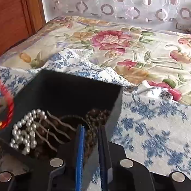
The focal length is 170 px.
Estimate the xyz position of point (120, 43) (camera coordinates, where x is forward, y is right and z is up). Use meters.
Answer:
(1.014, 0.161, 0.331)

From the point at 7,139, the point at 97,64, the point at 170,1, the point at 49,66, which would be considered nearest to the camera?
the point at 7,139

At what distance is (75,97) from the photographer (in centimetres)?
24.1

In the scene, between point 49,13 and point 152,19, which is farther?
point 49,13

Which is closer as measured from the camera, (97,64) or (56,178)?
(56,178)

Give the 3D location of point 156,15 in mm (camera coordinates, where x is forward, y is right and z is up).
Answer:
(1678, 713, 926)

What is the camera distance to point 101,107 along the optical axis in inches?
9.22

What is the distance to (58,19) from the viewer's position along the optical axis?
49.72 inches

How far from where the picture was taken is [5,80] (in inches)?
12.79

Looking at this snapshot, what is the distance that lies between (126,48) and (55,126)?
33.21 inches

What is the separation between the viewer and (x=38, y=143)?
19.7cm

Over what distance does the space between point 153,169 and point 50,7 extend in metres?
2.336

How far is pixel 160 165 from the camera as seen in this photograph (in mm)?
182

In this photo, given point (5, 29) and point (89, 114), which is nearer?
point (89, 114)

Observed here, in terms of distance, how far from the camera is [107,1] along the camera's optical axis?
1.751 meters

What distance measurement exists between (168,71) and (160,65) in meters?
0.067

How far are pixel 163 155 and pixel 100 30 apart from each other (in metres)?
1.114

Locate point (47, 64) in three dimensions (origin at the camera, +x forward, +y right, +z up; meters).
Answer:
(0.773, -0.231, 0.151)

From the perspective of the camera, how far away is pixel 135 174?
2.83 inches

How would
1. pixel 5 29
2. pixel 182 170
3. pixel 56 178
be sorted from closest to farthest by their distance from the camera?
1. pixel 56 178
2. pixel 182 170
3. pixel 5 29

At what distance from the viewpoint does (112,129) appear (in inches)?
8.22

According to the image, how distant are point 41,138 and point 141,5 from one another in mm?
1917

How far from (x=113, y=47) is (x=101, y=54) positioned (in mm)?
109
